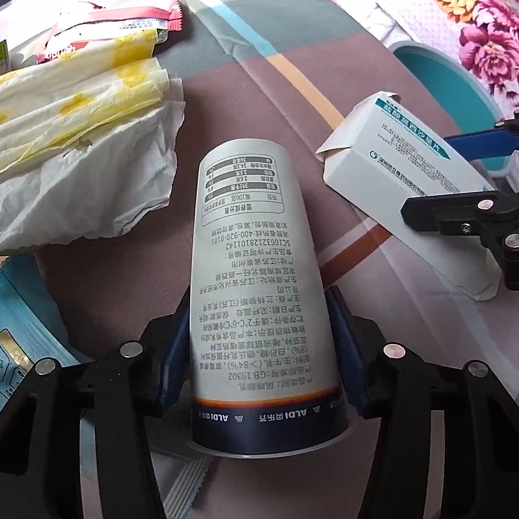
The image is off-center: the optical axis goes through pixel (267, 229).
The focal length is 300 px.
Compute the position of the white paper cup relative to the camera in centimeters. Axis convention: x right, y up, z backward. -> (-0.2, -1.6, -8.8)
